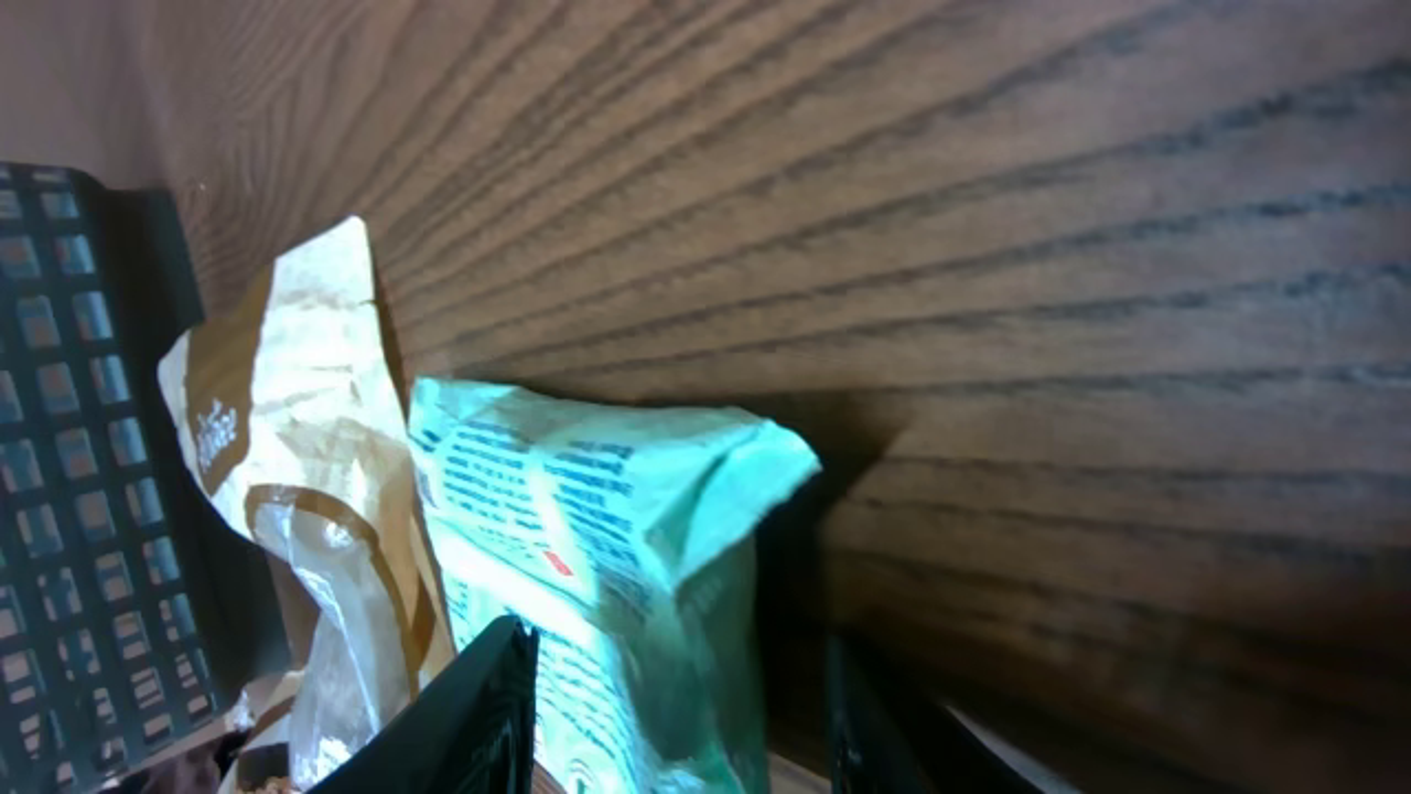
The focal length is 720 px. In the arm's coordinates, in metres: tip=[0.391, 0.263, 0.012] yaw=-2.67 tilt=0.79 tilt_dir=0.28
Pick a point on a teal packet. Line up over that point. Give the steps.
Teal packet: pixel (596, 503)
Where the gripper would land: (708, 649)
Gap right in the picture ≈ -0.016 m
Gap up in the picture ≈ 0.018 m
Picture right, in the arm's axes = (cos(yaw), sin(yaw)) = (cos(-2.67), sin(-2.67)) = (-0.891, -0.454)
Picture up, in the arm's axes = (-sin(yaw), cos(yaw)) = (0.454, -0.891)
Move = gap right × picture right + gap up × picture up = -0.016 × (-0.891, -0.454) + 0.018 × (0.454, -0.891) = (0.022, -0.009) m
Goal = tip + move = (0.391, 0.263) + (0.022, -0.009) = (0.413, 0.254) m
Distance to move = √(0.022² + (-0.009)²) = 0.024 m
Lined up before moving (within 0.02 m)? 0.024 ≥ 0.02, so no
